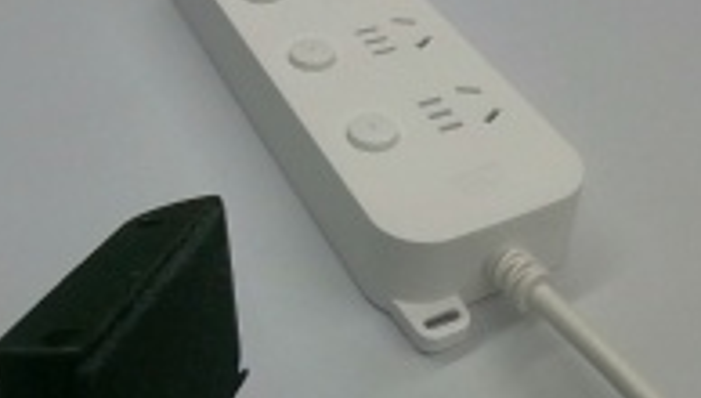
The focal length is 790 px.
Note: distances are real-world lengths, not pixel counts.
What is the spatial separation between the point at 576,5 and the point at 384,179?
0.590 feet

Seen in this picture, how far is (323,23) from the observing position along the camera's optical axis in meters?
0.27

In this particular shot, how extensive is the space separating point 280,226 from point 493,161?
0.07 meters

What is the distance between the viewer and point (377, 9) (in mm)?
278

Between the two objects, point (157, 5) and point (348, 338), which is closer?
point (348, 338)

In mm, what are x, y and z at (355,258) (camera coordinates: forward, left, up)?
(223, -2, -17)

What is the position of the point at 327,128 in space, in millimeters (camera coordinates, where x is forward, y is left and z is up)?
(232, 6, 20)

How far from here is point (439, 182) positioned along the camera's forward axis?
0.21 metres

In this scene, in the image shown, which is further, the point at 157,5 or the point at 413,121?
the point at 157,5

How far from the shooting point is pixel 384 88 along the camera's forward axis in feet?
0.80

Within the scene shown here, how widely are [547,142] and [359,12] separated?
0.09 m

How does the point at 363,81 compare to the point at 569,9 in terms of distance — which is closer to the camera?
the point at 363,81

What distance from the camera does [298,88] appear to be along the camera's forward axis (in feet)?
0.80

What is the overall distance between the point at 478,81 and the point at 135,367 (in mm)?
187

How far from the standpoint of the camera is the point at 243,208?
0.833 ft

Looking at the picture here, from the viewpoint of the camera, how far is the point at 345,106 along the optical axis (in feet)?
0.78

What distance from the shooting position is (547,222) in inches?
8.41

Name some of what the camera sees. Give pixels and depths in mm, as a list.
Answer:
- power strip (359,81): 248 mm
